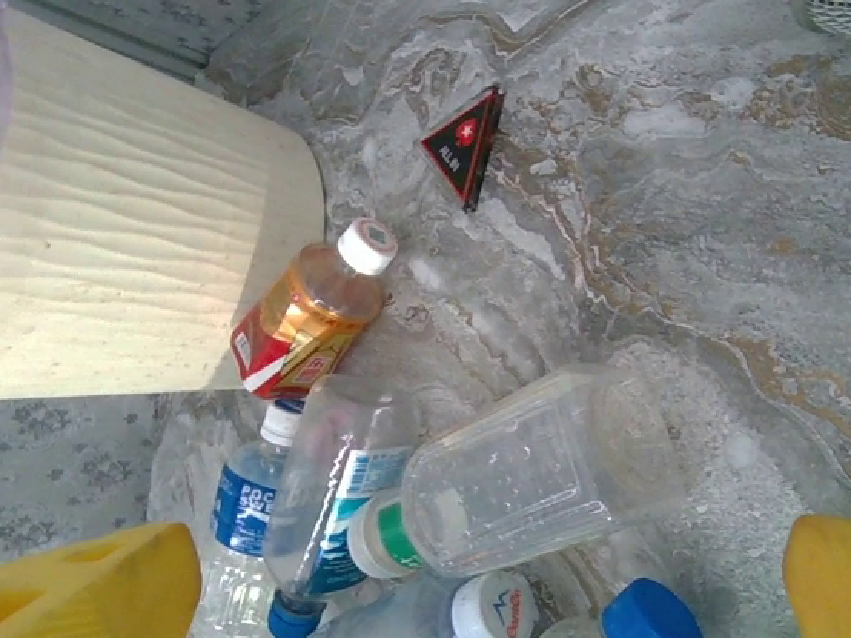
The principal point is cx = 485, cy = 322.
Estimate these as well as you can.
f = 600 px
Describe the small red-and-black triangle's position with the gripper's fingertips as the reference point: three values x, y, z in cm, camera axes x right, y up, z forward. (-1.6, 13.1, 23.5)
